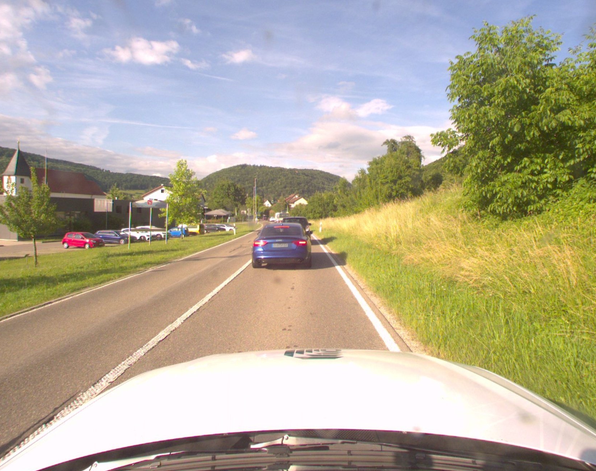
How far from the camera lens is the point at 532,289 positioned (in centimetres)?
507

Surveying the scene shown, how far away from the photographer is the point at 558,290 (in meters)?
4.57

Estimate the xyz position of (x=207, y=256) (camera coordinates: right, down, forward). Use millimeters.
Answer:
(-3656, 833, 14323)

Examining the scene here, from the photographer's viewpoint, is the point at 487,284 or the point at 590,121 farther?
the point at 590,121

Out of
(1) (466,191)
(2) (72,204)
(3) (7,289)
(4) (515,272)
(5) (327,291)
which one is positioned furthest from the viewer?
(2) (72,204)

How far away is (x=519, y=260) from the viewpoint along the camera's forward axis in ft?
19.7

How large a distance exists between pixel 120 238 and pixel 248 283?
33865 mm

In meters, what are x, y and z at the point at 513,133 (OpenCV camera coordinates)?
(6.93, -3.23, 10.84)

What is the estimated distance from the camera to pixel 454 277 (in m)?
6.73

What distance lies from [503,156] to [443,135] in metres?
2.92

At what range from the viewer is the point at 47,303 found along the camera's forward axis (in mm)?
6909

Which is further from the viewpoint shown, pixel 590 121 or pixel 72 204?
pixel 72 204

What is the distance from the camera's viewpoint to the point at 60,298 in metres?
7.27

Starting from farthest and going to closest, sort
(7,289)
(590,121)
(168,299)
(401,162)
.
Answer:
(401,162) > (7,289) > (590,121) > (168,299)

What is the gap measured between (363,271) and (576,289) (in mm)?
5000

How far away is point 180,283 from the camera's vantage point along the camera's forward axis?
8.41 meters

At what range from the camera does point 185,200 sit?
34.3m

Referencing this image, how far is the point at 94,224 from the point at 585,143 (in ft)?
181

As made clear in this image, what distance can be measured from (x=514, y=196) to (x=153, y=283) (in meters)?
10.3

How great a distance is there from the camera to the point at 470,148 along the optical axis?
38.0 feet

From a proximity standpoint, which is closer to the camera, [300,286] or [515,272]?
[515,272]

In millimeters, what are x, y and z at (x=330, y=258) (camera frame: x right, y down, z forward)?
(1267, 820, 13139)

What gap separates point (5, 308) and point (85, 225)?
148ft
